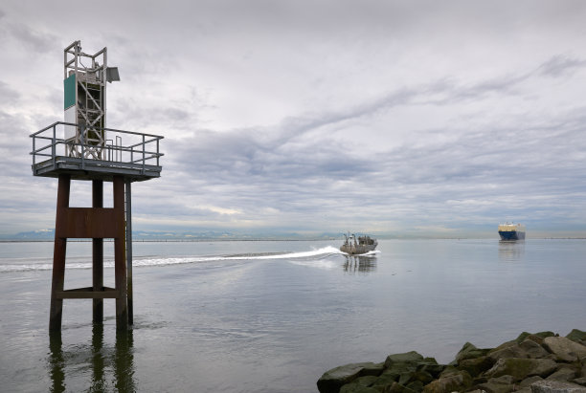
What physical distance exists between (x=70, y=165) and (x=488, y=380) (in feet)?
45.9

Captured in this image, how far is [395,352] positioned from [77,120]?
1477 cm

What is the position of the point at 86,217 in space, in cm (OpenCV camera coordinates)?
(-740, 76, 1460)

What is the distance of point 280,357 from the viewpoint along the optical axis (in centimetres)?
1409

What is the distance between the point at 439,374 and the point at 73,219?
42.0 feet

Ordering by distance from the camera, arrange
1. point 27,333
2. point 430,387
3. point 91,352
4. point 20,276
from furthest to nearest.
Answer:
point 20,276 > point 27,333 > point 91,352 > point 430,387

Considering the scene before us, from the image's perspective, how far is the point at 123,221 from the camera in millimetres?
15250

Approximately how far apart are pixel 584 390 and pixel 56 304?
1627cm

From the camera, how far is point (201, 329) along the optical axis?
18281 mm

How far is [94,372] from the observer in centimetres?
1224

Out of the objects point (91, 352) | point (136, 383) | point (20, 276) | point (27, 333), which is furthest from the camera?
point (20, 276)

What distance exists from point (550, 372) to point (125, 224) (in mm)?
14548

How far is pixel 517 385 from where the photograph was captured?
838cm

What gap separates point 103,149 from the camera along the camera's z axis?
1602cm

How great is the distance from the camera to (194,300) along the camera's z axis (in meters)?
26.8

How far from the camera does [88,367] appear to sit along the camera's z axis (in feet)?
41.5

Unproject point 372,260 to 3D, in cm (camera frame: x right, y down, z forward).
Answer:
(1452, 1165, 7400)

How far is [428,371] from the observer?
10.7 m

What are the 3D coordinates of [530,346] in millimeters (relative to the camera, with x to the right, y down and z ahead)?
(6357, 4016, 10883)

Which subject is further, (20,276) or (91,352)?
(20,276)

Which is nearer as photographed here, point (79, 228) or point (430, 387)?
point (430, 387)

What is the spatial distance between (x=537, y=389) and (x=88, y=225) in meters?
14.0

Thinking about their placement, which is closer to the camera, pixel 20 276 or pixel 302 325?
pixel 302 325
